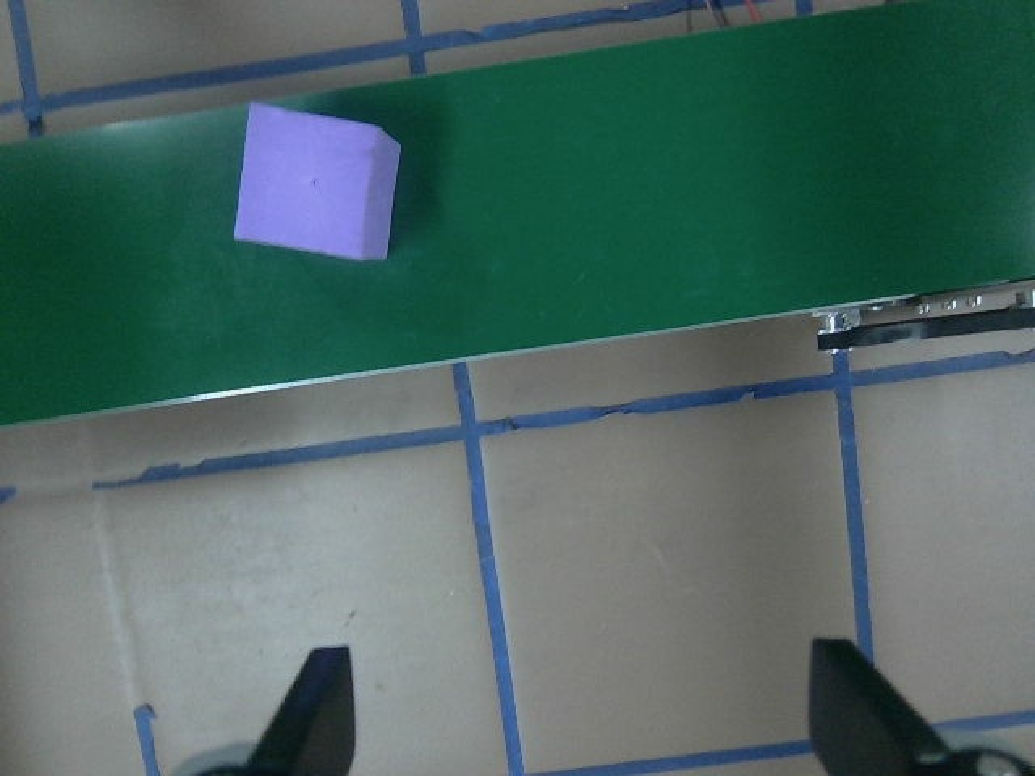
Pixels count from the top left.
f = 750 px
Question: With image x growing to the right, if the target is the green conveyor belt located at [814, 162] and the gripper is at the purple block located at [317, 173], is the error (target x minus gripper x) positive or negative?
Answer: Positive

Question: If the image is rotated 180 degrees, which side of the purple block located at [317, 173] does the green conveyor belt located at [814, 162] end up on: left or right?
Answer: Left

